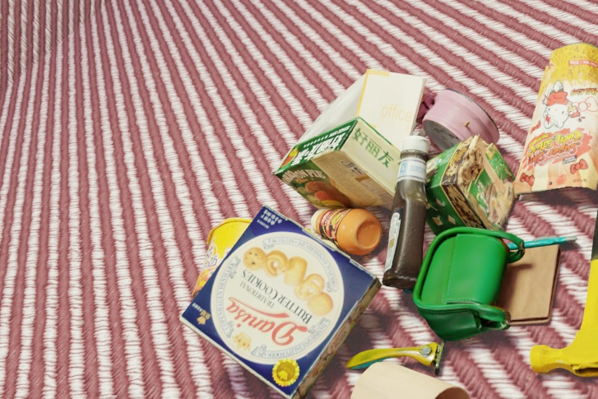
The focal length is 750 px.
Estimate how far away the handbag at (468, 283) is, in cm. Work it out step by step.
Opposite edges: (462, 226), (462, 339)
Physical size ≈ 13.4 cm
Size in the image = 339 - 226 = 113 px
Depth = focal length × physical size / size in the image = 750 × 13.4 / 113 = 88.9 cm
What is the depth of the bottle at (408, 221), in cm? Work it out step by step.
Opposite edges: (418, 135), (400, 289)
Physical size ≈ 19.9 cm
Size in the image = √((418 - 400)² + (289 - 135)²) = 155 px
Depth = focal length × physical size / size in the image = 750 × 19.9 / 155 = 96.3 cm
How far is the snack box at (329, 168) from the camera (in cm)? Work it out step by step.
Opposite edges: (276, 170), (398, 169)
Physical size ≈ 17.8 cm
Size in the image = √((398 - 276)² + (170 - 169)²) = 122 px
Depth = focal length × physical size / size in the image = 750 × 17.8 / 122 = 109.4 cm
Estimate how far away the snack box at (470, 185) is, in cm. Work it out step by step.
Opposite edges: (476, 135), (477, 228)
Physical size ≈ 12.7 cm
Size in the image = √((477 - 476)² + (228 - 135)²) = 93 px
Depth = focal length × physical size / size in the image = 750 × 12.7 / 93 = 102.4 cm
